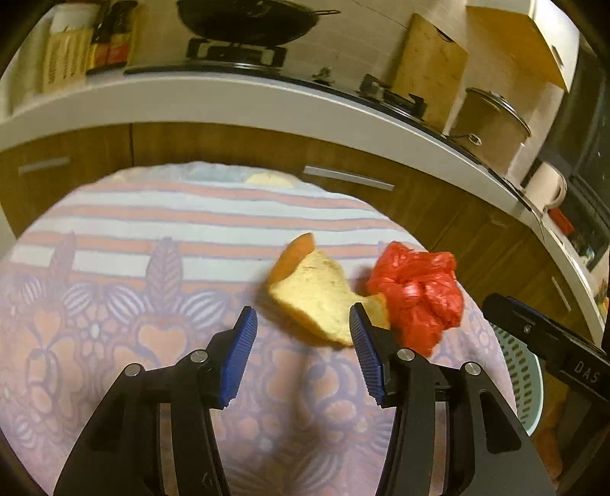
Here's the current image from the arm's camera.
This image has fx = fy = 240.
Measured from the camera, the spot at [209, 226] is 7.2in away.
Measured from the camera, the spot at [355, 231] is 9.2in away.
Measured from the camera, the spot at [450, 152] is 11.4in away.
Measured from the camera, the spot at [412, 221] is 16.4in away.
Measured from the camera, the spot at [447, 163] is 12.0in away.
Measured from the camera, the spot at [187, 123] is 8.3in away.
